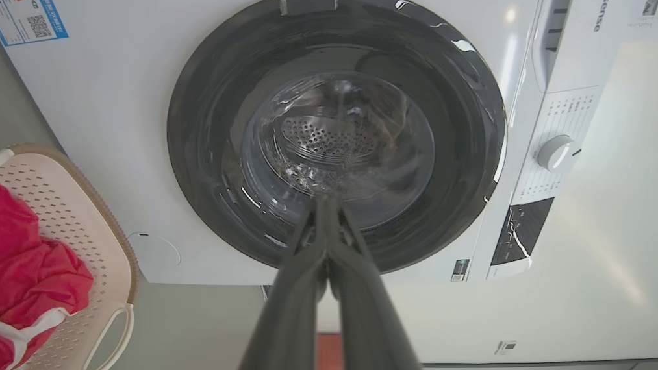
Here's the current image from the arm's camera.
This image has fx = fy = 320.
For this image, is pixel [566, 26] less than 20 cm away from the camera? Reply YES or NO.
NO

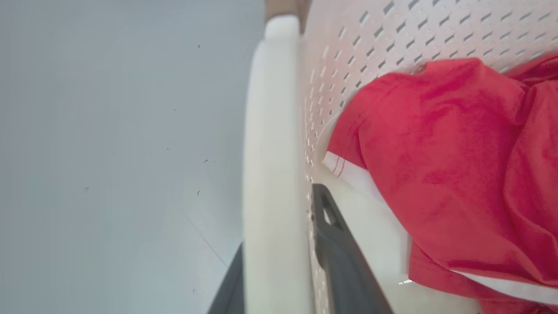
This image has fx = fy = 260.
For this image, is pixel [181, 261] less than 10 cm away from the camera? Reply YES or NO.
NO

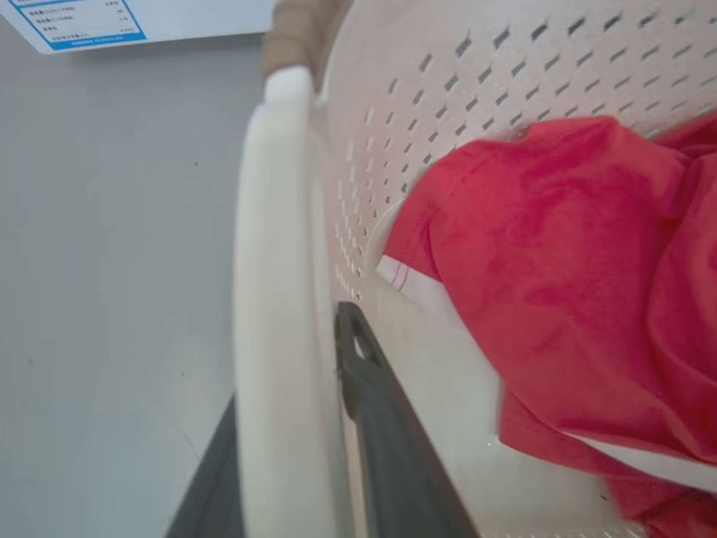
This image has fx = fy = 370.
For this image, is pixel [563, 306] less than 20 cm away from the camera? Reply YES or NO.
YES

